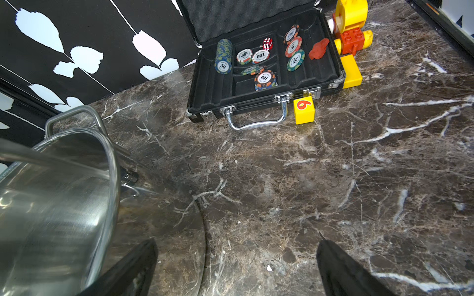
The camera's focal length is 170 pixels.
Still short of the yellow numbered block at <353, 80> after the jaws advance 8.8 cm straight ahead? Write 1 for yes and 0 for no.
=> 1
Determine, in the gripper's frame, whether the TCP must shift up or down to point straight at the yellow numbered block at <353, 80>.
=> up
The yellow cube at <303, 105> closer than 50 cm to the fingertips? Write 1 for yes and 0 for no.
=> 1
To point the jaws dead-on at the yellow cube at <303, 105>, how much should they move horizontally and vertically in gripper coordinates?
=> 10.4 cm to the right / 3.4 cm up
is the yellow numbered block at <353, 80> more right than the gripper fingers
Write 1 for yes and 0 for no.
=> 1
